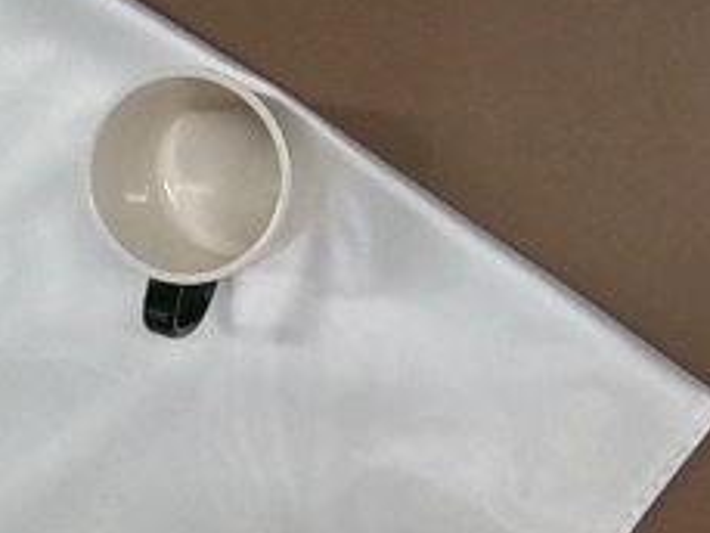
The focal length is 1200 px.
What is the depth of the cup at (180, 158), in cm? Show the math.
Actual span ≈ 10.0 cm
Edge pixels: (146, 84), (234, 272)
Span in the image = √((234 − 146)² + (272 − 84)²) = 208 px
Depth = focal length × actual span / span in the image = 1200 × 10.0 / 208 = 57.7 cm
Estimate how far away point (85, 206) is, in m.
0.613
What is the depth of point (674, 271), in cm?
60.9
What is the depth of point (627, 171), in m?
0.606
